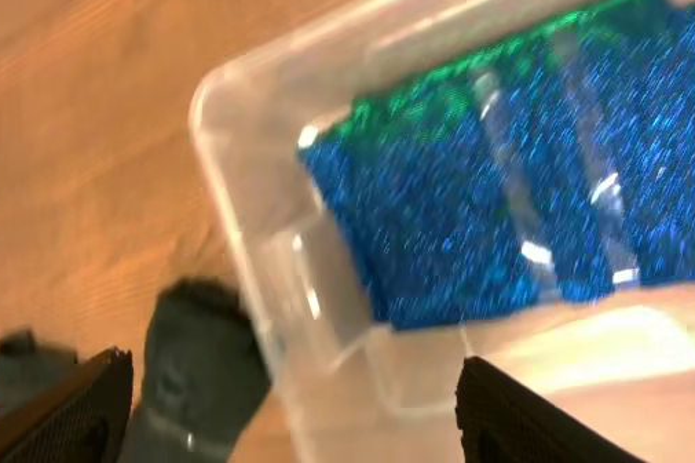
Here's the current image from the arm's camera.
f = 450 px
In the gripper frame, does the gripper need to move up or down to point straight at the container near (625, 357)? down
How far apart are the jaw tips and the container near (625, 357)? 30.8cm
